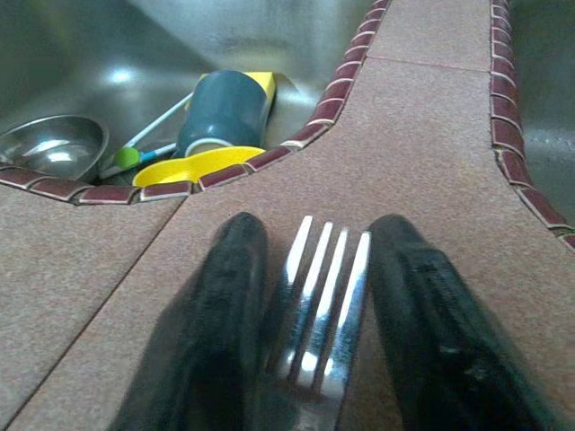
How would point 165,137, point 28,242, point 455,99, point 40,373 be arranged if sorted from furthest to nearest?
point 165,137
point 455,99
point 28,242
point 40,373

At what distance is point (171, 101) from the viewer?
45.5 cm

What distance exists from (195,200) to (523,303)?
102 millimetres

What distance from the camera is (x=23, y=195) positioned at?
132mm

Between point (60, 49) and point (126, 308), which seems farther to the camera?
point (60, 49)

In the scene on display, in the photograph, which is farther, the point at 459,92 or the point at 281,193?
the point at 459,92

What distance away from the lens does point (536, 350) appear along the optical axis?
84 mm

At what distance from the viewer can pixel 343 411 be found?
0.081m

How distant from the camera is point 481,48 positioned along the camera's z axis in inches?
7.52

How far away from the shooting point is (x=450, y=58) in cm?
18.5

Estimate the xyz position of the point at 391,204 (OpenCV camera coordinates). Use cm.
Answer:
(3.4, -0.2, 11.8)

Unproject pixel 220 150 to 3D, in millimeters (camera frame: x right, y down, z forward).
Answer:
(-54, -49, 297)

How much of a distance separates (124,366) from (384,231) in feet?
0.250

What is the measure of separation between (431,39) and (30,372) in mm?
230

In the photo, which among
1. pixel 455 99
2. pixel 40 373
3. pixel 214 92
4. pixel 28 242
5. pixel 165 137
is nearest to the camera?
pixel 40 373

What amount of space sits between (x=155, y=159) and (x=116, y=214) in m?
0.286

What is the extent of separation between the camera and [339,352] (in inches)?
3.41

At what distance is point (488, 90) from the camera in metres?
0.163

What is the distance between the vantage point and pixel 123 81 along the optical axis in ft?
1.567

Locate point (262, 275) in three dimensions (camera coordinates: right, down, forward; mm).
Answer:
(-6, 17, 96)

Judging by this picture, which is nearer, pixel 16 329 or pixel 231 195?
pixel 16 329

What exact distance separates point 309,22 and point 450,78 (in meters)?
0.233

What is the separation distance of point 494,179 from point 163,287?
0.114 metres
